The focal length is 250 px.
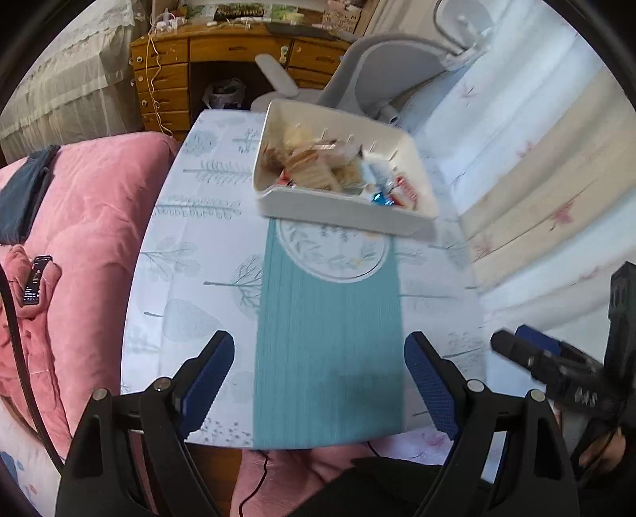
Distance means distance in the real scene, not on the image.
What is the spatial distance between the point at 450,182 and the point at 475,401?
64.9 centimetres

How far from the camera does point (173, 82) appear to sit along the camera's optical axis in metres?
0.799

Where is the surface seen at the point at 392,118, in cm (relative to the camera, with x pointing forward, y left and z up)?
(64.4, -24.2, 47.9)

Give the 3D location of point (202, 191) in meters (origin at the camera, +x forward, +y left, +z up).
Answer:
(0.374, 0.196, 0.134)

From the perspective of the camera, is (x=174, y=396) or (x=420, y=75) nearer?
(x=174, y=396)

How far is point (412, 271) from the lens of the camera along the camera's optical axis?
426 mm

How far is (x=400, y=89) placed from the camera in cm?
64.0

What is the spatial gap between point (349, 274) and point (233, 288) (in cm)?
17.9

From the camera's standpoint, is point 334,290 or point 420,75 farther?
point 420,75

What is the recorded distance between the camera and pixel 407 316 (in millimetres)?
388

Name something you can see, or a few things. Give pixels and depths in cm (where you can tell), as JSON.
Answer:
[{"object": "teal striped runner", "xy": [330, 338], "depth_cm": 34.2}, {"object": "blue packet", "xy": [382, 198], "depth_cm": 34.7}, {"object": "phone", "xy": [36, 280]}, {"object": "red cookie packet", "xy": [408, 191], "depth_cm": 40.2}, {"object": "wooden desk", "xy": [223, 52]}, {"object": "grey chair", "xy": [378, 76], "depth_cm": 49.6}]

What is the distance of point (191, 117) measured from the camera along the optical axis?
1.053m

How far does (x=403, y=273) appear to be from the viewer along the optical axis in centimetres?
41.8

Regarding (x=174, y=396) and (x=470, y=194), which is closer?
(x=174, y=396)

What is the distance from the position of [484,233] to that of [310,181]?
392 mm

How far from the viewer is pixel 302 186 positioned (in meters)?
0.352

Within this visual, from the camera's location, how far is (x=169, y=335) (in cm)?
28.2

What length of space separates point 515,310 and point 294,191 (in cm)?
46.3
